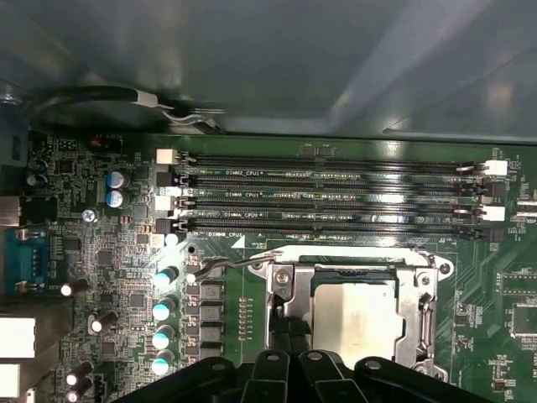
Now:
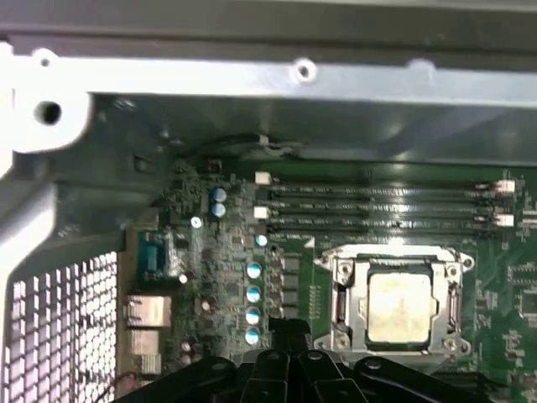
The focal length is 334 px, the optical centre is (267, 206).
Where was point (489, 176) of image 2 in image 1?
[474, 156]
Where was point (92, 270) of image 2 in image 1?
out of view
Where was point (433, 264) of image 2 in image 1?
[399, 271]
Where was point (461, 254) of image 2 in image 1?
[437, 258]
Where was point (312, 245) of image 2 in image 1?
[242, 246]
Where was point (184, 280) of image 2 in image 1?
[67, 292]
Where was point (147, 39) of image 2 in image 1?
out of view
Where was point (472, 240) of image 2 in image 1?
[452, 239]
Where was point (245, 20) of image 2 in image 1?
out of view
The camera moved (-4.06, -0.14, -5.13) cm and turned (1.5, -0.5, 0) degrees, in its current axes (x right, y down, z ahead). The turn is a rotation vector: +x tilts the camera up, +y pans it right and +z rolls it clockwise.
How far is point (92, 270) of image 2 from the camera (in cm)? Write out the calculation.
Match in image 1: out of view, so can't triangulate
Depth by eye ~ 15.3 cm
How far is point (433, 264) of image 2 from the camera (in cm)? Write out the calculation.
Match in image 1: (399, 271)
Lens distortion: small
Corrected for the turn = (399, 271) rotated by (-1.5, 0.5, 0) degrees = (403, 280)
Parallax in x = 403 - 433 = -30 px
Pixels from centre = 403 - 267 = 136 px
Depth = (focal length * move right - pixels from centre * move ahead) / parallax = (334 * (-4.06) - 136 * (-5.13)) / (-30) = (-1356.04 - (-697.68)) / (-30) = -658.36 / (-30) = 21.9 cm
